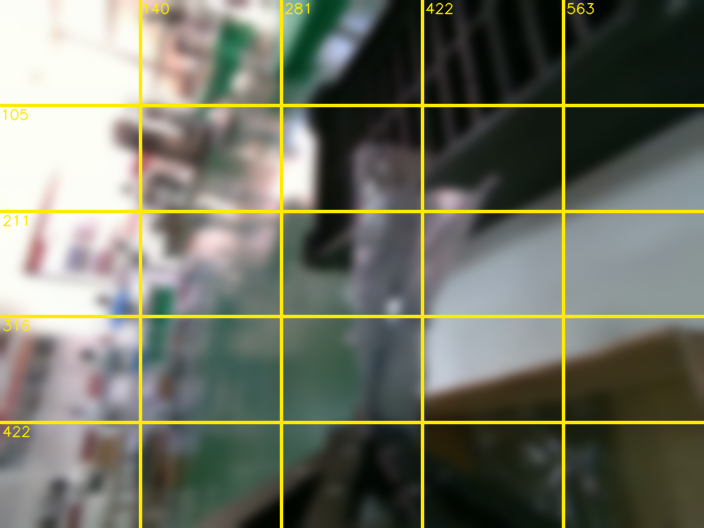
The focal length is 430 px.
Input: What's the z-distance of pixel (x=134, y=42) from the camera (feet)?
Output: The depth is 21.7 feet.
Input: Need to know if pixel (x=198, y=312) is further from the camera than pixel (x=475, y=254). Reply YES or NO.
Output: YES.
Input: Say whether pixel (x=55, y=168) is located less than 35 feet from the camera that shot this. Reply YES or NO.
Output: YES.
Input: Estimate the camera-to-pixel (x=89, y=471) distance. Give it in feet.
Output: Roughly 18.5 feet.
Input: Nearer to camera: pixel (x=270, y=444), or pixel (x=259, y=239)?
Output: Closer: pixel (x=270, y=444)
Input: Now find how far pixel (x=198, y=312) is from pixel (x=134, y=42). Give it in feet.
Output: Estimated: 14.1 feet.
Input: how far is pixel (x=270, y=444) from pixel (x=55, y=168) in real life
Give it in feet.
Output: approx 20.3 feet
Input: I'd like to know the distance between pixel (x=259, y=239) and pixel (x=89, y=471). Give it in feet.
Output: Straight line: 13.3 feet.
